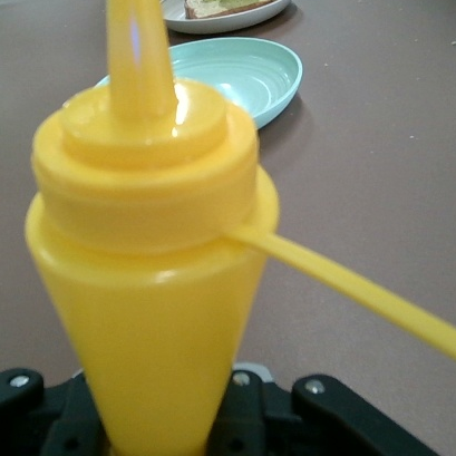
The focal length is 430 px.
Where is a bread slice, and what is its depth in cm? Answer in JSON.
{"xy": [202, 7], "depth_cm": 57.8}
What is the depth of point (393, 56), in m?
0.418
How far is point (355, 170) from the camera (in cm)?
29.3
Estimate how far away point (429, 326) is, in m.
0.176
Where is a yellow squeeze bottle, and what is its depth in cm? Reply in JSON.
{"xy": [147, 168], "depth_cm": 6.3}
